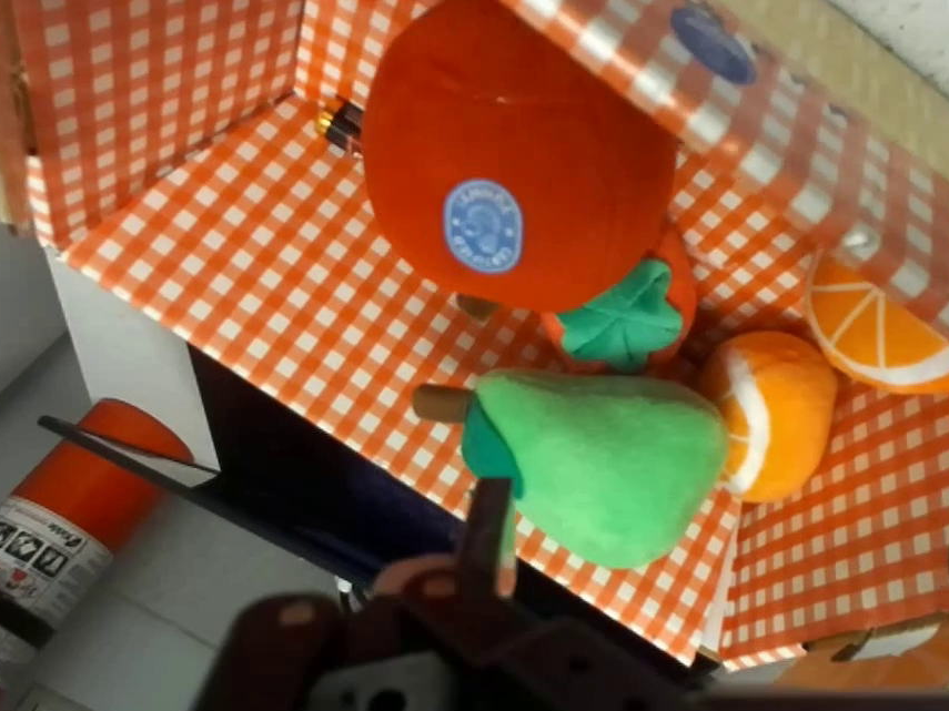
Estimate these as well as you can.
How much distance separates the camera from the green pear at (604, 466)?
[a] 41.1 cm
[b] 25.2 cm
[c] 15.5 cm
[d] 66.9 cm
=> [b] 25.2 cm
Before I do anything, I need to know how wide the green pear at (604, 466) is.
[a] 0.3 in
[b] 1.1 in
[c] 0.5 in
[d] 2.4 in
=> [d] 2.4 in
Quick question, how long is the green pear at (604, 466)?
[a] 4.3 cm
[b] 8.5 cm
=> [b] 8.5 cm
